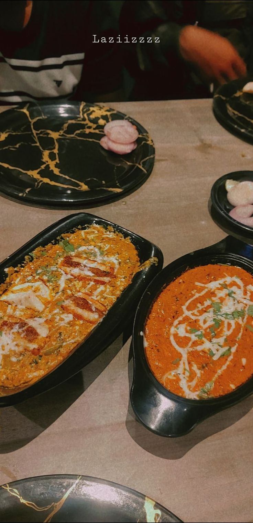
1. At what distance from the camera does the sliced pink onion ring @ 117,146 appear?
Approx. 79.2 cm
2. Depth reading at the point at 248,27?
Approx. 90.4 cm
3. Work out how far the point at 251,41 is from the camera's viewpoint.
Approx. 92.7 cm
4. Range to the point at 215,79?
Approx. 91.5 cm
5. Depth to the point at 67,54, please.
Approx. 90.6 cm
